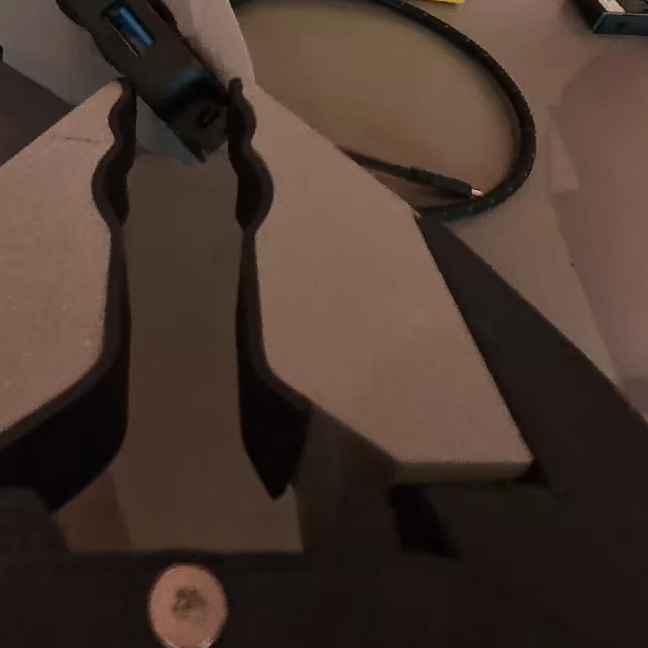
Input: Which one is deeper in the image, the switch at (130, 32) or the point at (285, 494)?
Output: the point at (285, 494)
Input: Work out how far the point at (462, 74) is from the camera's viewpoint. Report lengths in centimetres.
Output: 35.6 cm
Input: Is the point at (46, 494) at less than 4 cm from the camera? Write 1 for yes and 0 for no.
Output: 0
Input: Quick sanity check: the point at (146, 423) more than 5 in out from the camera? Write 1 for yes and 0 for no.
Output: 1
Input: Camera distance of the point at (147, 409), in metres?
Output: 0.224 m
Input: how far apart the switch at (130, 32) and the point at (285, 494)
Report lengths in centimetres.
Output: 15.0 cm
